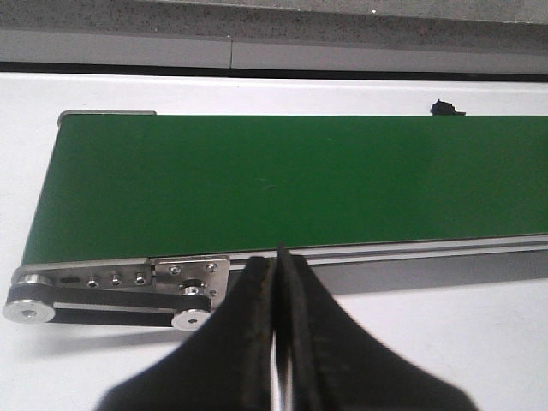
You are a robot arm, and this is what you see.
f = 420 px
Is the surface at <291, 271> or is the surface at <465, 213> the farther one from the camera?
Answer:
The surface at <465, 213>.
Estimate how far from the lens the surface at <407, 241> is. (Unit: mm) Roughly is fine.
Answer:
313 millimetres.
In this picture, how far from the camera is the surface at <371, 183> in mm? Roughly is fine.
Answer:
349 millimetres.
